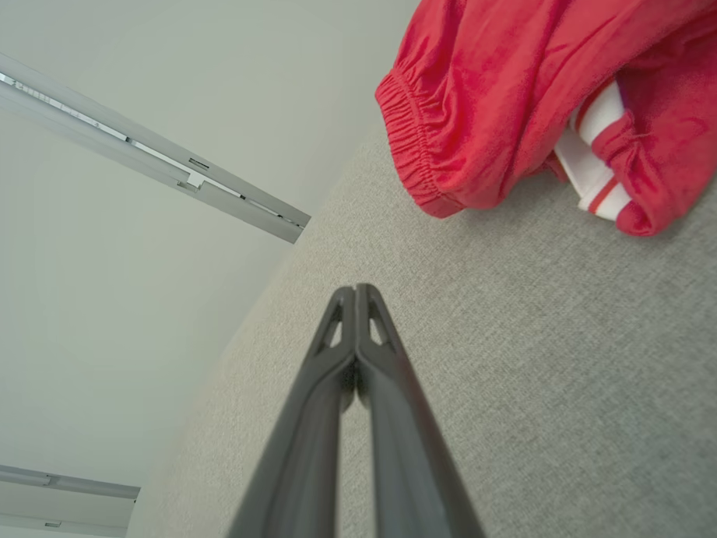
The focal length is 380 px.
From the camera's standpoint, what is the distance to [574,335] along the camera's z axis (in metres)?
0.146

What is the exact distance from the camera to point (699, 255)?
12.5 cm

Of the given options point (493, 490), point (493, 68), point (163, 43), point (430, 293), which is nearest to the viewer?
point (493, 490)

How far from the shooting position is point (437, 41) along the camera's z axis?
0.187 meters

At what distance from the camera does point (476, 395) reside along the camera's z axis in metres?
0.169

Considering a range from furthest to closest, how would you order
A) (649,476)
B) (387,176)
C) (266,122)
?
1. (266,122)
2. (387,176)
3. (649,476)

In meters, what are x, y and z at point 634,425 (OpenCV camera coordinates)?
(0.088, 0.050, 0.123)

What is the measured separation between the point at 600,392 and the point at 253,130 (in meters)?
0.675

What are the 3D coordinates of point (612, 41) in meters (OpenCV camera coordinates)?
(0.080, -0.072, 0.120)

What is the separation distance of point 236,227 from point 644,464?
740 millimetres

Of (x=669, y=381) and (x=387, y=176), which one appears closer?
(x=669, y=381)

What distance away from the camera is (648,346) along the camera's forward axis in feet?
0.417

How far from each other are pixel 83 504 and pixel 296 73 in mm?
1383

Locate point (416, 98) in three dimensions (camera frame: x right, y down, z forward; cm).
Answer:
(2.9, -8.4, 18.9)

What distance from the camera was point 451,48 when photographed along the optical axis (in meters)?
0.188

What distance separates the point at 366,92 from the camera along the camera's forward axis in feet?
2.237

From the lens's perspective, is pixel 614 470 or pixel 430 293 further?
pixel 430 293

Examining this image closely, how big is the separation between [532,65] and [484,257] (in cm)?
8.6

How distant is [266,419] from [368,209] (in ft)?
0.620

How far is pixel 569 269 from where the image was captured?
0.157 meters

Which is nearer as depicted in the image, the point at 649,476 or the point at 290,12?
the point at 649,476

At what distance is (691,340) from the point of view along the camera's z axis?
0.119m

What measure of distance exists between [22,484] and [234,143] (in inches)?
44.21
